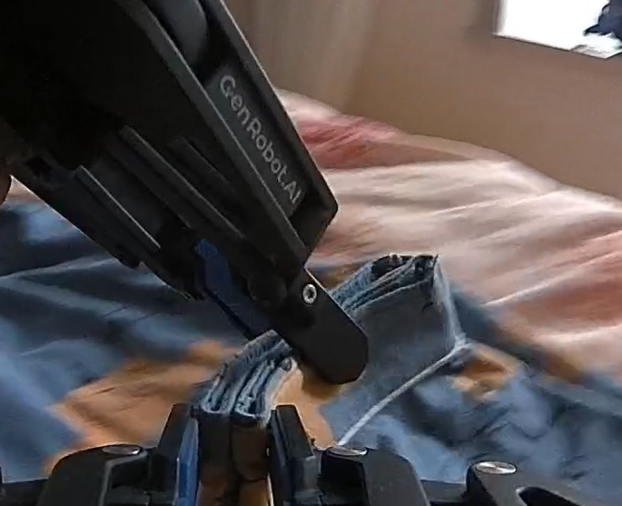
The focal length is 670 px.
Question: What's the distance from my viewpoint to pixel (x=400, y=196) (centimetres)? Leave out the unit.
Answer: 43.0

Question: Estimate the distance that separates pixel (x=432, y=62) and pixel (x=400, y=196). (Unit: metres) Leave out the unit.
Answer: 1.415

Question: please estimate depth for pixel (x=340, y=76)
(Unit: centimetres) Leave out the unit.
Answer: 185.9

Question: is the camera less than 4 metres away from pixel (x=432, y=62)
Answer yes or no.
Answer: Yes.

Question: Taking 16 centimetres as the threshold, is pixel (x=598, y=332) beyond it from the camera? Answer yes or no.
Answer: Yes.

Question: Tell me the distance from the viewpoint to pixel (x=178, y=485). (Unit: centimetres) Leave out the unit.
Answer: 9.4

